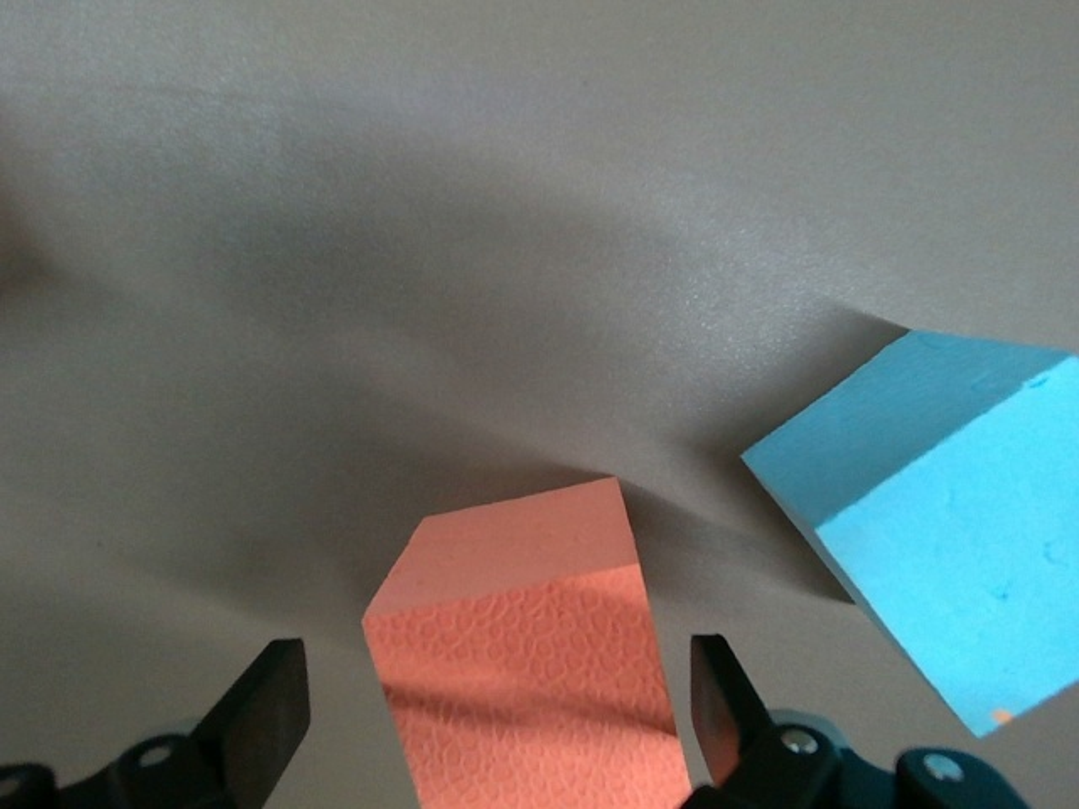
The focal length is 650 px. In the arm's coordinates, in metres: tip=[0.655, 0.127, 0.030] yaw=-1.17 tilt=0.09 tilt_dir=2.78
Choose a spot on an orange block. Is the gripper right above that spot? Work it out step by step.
Orange block: pixel (523, 651)
Where the gripper would land: (500, 644)
Error right in the picture ≈ 0.008 m
Error up in the picture ≈ 0.015 m
Picture right, in the arm's axes = (cos(yaw), sin(yaw)) = (cos(-1.17), sin(-1.17)) = (0.390, -0.921)
Picture up, in the arm's axes = (-sin(yaw), cos(yaw)) = (0.921, 0.390)
Move = error right × picture right + error up × picture up = 0.008 × (0.390, -0.921) + 0.015 × (0.921, 0.390) = (0.017, -0.002) m
Goal = tip + move = (0.655, 0.127) + (0.017, -0.002) = (0.672, 0.125) m
Length of the move = √(0.017² + (-0.002)²) = 0.017 m
Lined up (within 0.02 m)? 0.017 < 0.02, so yes
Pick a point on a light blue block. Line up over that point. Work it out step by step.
Light blue block: pixel (944, 521)
Where the gripper would land: (500, 644)
Error right in the picture ≈ 0.093 m
Error up in the picture ≈ 0.042 m
Picture right, in the arm's axes = (cos(yaw), sin(yaw)) = (cos(-1.17), sin(-1.17)) = (0.390, -0.921)
Picture up, in the arm's axes = (-sin(yaw), cos(yaw)) = (0.921, 0.390)
Move = error right × picture right + error up × picture up = 0.093 × (0.390, -0.921) + 0.042 × (0.921, 0.390) = (0.075, -0.069) m
Goal = tip + move = (0.655, 0.127) + (0.075, -0.069) = (0.730, 0.058) m
Length of the move = √(0.075² + (-0.069)²) = 0.102 m
Lined up to begin with (within 0.02 m)? 0.102 ≥ 0.02, so no
